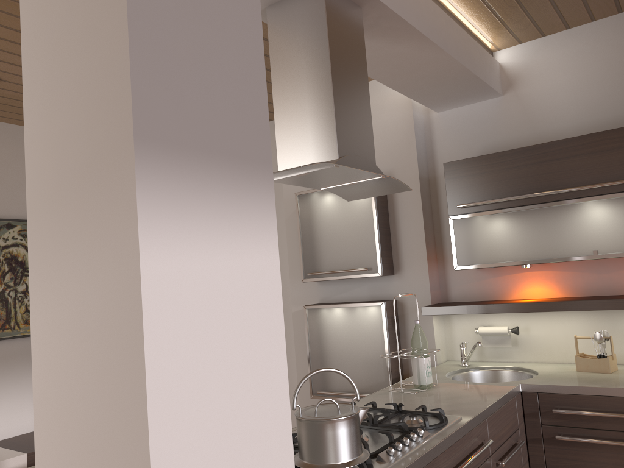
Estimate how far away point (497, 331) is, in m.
3.043
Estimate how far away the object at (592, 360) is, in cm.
266.1
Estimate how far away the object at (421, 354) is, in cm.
257.0
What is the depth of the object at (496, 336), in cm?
305.3
